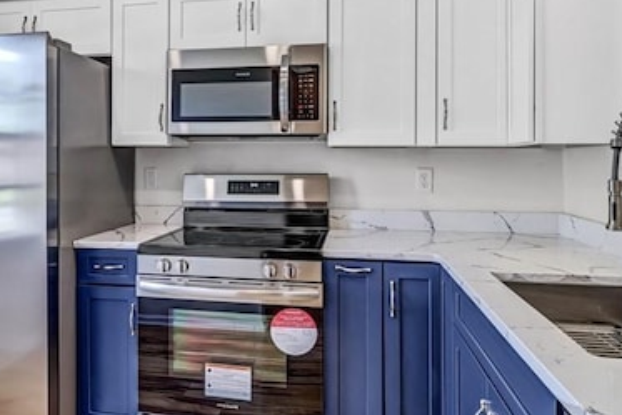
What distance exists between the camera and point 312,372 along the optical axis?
212 centimetres

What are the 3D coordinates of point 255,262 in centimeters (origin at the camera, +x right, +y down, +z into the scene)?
(-23, 22, 208)

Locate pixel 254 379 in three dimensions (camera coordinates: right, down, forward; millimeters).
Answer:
(-236, 686, 2125)

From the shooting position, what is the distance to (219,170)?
2.77m

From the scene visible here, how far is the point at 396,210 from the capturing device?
8.87 ft

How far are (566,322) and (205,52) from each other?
1790 millimetres

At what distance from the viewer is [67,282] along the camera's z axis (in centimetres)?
215

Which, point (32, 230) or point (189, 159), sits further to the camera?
point (189, 159)

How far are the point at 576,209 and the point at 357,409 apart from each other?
1.32m

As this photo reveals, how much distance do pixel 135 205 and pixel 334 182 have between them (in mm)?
1100

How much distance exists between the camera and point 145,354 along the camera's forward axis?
2.17m

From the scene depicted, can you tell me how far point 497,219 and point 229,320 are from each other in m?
1.39

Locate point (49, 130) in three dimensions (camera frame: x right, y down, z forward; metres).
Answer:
(-1.06, -0.31, 1.98)

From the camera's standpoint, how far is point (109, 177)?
2526mm

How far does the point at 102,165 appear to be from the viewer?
2454 millimetres

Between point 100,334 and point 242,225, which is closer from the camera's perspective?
point 100,334

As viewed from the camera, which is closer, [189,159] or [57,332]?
[57,332]

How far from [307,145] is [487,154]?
874mm

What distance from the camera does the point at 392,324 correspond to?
212 cm

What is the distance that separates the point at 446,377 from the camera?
200 cm

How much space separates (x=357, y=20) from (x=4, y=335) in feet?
6.79
